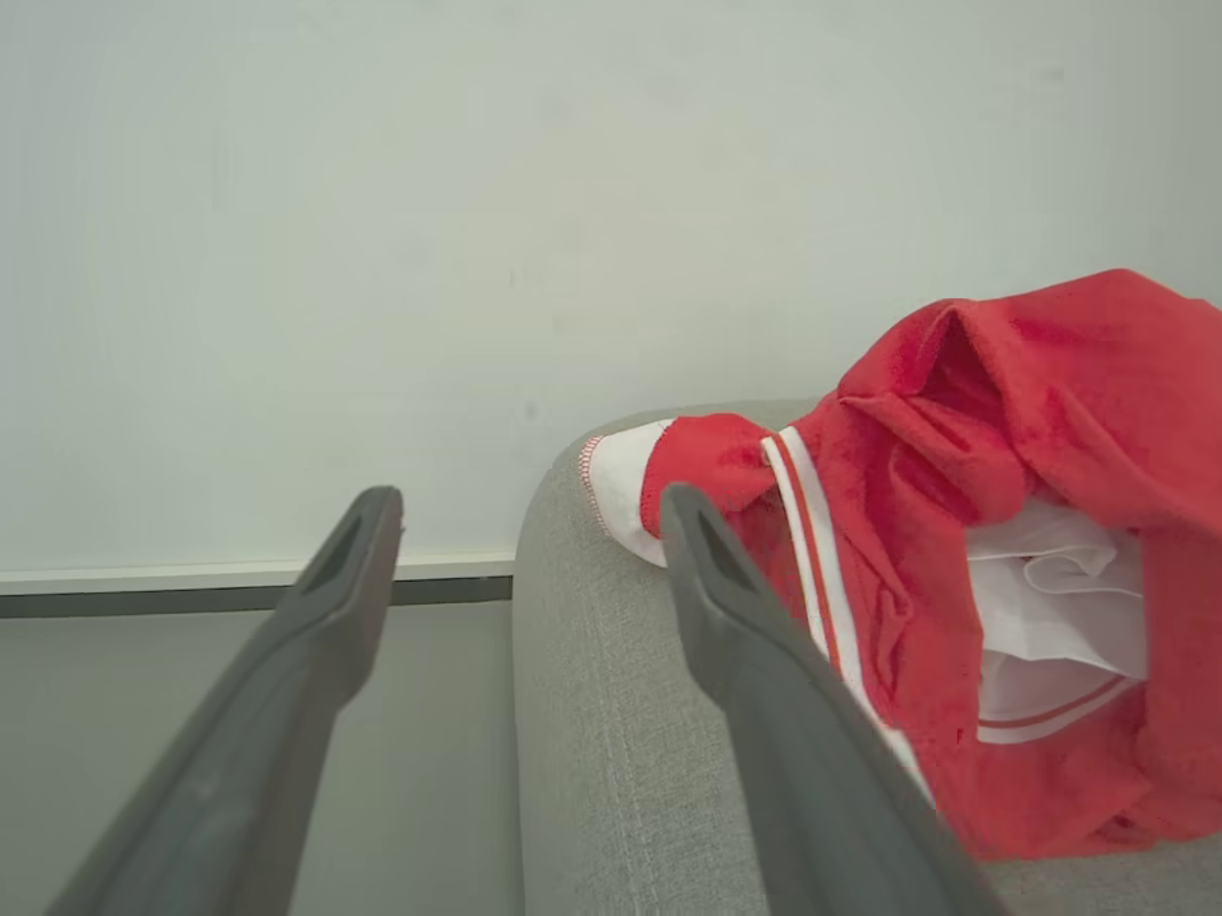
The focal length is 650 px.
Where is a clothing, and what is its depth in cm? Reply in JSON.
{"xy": [1069, 398], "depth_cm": 18.9}
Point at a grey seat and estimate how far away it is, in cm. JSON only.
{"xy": [638, 844], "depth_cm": 24.3}
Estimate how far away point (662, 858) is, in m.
0.234
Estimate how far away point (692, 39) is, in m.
0.441
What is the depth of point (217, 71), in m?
0.439
